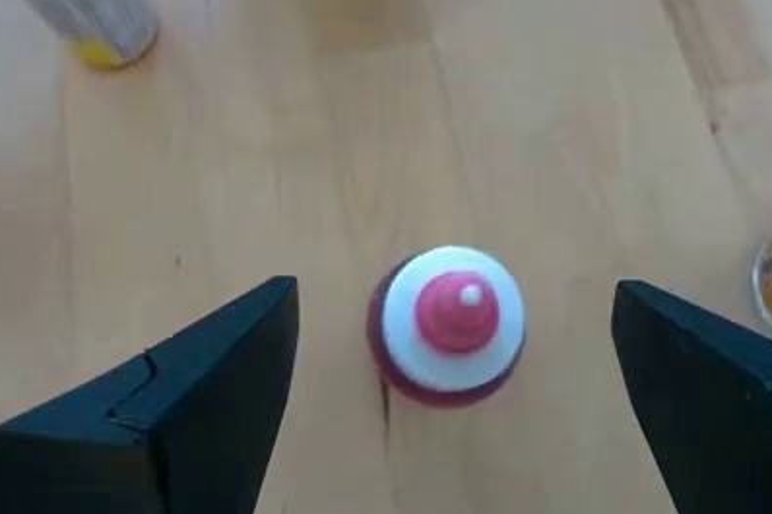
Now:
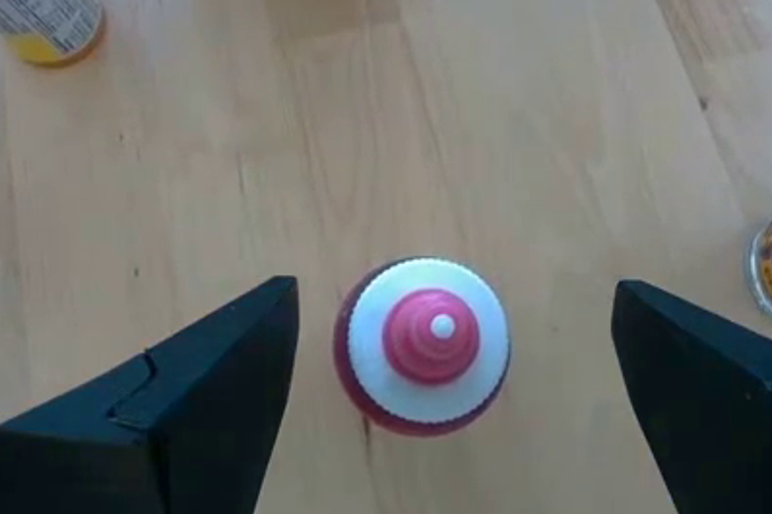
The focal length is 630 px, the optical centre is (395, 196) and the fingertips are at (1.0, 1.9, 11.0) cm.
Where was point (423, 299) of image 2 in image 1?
[453, 278]
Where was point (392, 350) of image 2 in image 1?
[423, 321]
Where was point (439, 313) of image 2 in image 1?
[468, 285]
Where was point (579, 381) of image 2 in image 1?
[586, 379]
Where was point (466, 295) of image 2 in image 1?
[490, 278]
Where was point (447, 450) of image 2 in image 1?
[459, 438]
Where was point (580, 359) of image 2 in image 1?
[587, 361]
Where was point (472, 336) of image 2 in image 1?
[494, 310]
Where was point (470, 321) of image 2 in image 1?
[493, 297]
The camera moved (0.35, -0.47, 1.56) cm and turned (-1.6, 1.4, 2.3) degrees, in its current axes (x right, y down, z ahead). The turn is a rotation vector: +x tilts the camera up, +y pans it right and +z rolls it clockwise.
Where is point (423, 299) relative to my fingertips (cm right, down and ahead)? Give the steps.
Same point in image 1: (453, 278)
Lens distortion: small
Corrected for the turn = (453, 278) rotated by (1.6, -1.4, -2.3) degrees = (440, 258)
Shift in y = 258 - 299 = -41 px
Pixels from centre = 258 - 196 = 62 px
Depth = (focal length · move down - pixels from centre · move ahead) / shift = (630 · (-0.47) - 62 · 1.56) / (-41) = (-296.1 - 96.72) / (-41) = -392.82 / (-41) = 9.6 cm
Right of the camera = (x - centre x) · depth / focal length = (423 - 395) · 9.6 / 630 = 0.4 cm
Down from the camera = (y - centre y) · depth / focal length = (299 - 196) · 9.6 / 630 = 1.6 cm
From the fingertips = (right, down, depth) - fingertips = (0.4, 1.6, 9.6) - (1.0, 1.9, 11.0) = (-0.6, -0.3, -1.4) cm
Would closing now pinch that exact spot? yes
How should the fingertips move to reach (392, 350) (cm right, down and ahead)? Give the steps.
Same point in image 1: (423, 321)
Lens distortion: small
Corrected for the turn = (423, 321) rotated by (1.6, -1.4, -2.3) degrees = (412, 302)
Shift in y = 302 - 350 = -48 px
Pixels from centre = 302 - 196 = 106 px
Depth = (focal length · move down - pixels from centre · move ahead) / shift = (630 · (-0.47) - 106 · 1.56) / (-48) = (-296.1 - 165.36) / (-48) = -461.46 / (-48) = 9.6 cm
Right of the camera = (x - centre x) · depth / focal length = (392 - 395) · 9.6 / 630 = 0.0 cm
Down from the camera = (y - centre y) · depth / focal length = (350 - 196) · 9.6 / 630 = 2.3 cm
From the fingertips = (right, down, depth) - fingertips = (0.0, 2.3, 9.6) - (1.0, 1.9, 11.0) = (-1.0, 0.4, -1.4) cm
Would closing now pinch that exact spot? yes
